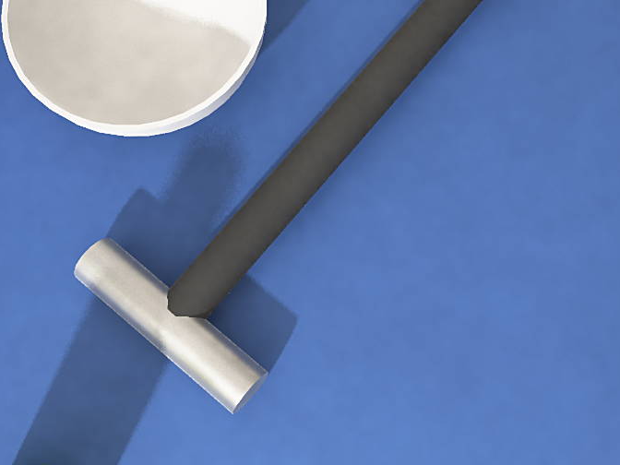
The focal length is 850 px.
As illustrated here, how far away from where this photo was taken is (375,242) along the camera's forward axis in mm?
458

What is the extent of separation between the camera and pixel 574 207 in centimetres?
45.6

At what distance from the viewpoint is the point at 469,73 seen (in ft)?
1.57

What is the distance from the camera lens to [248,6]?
0.47m

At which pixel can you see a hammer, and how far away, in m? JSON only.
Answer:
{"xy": [261, 220], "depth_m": 0.439}

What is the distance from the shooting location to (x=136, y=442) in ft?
1.45

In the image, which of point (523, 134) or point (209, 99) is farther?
point (523, 134)

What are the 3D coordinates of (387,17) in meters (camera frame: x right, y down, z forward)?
(0.045, -0.124, 0.489)

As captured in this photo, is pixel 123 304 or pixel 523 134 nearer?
pixel 123 304

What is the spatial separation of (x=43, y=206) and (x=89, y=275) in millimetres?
61

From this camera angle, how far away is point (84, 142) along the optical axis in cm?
48.3

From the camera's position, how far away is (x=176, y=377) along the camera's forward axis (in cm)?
44.8

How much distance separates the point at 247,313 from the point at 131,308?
61 mm

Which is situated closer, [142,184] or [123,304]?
[123,304]

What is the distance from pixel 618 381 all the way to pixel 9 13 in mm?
367

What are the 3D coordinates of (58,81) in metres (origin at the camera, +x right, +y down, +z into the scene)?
(-0.135, -0.081, 0.466)

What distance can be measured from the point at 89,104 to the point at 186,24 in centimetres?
7.4

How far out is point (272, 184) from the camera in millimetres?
444
